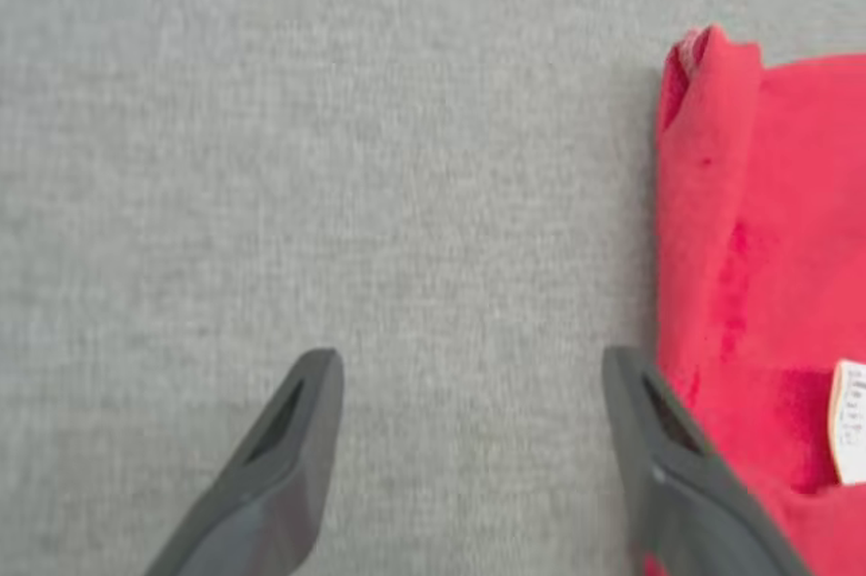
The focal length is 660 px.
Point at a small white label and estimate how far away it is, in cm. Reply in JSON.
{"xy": [862, 378], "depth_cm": 18.3}
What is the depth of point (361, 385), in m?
0.146
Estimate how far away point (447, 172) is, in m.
0.172
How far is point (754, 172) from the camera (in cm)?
18.8
